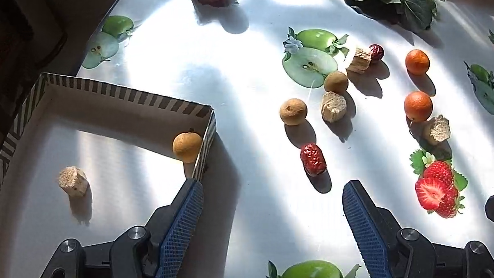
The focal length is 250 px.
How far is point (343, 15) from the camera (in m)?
0.313
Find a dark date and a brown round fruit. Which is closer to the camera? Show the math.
Dark date: at (376, 52), depth ~ 25.8 cm
Brown round fruit: at (187, 146), depth ~ 19.4 cm
Compare the depths: 19.4 < 25.8
Closer to the camera: brown round fruit
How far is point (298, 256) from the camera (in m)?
0.179
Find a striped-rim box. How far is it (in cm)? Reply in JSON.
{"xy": [124, 93], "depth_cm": 20.4}
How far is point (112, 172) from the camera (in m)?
0.195
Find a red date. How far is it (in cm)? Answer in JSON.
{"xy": [313, 159], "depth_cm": 20.3}
